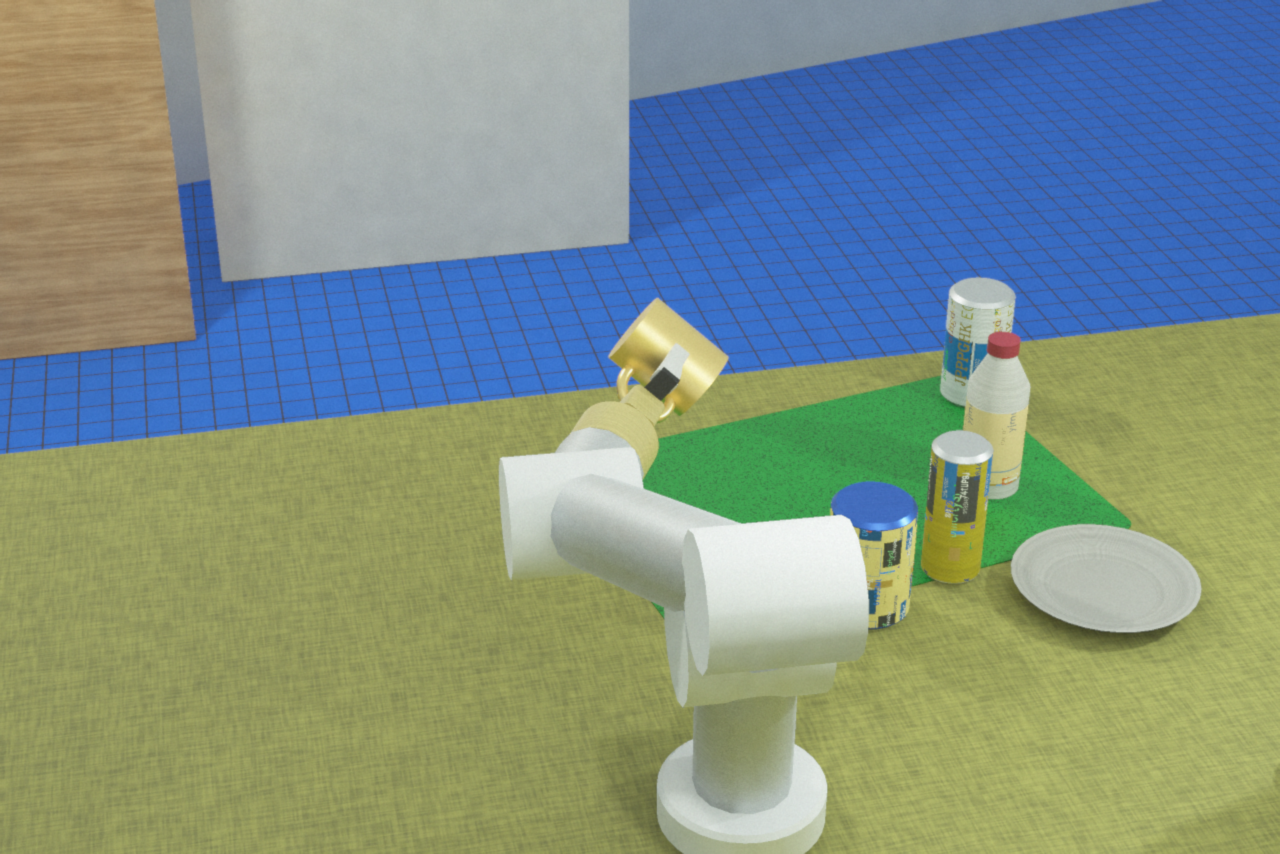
Is the bottle seen at (x=1000, y=410) out past 86 centimetres from the camera? (Y/N) -> Y
Report the depth value at the mug seen at (x=655, y=347). Spell it out. -> one hundred seventy-six centimetres
Which lies at a shorter distance from the camera: the spot at (x=717, y=684) or the spot at (x=687, y=718)? -> the spot at (x=717, y=684)
The spot at (x=717, y=684) from the bottle seen at (x=1000, y=410), distance? Spell it out. -> fifty-eight centimetres
